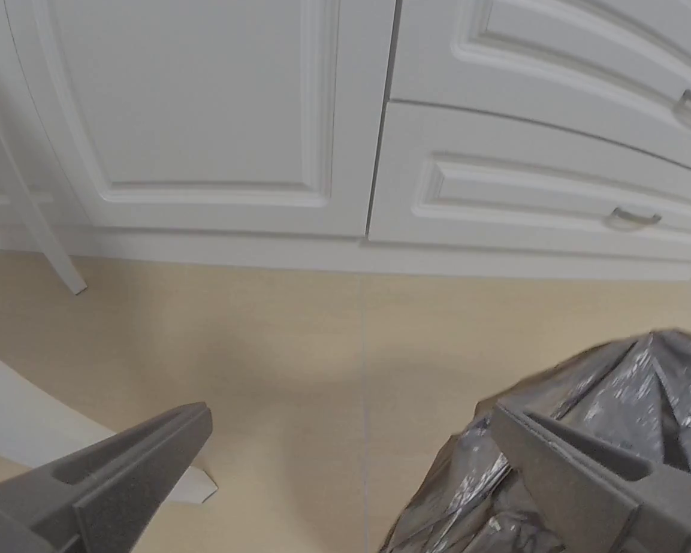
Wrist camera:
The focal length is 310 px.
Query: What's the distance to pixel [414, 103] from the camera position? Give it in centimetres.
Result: 26.2
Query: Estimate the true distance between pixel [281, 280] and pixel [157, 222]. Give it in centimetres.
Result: 19.2
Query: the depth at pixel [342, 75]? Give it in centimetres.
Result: 24.3
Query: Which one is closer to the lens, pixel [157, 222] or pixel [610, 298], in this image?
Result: pixel [157, 222]
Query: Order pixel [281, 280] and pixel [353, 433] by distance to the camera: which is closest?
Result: pixel [353, 433]
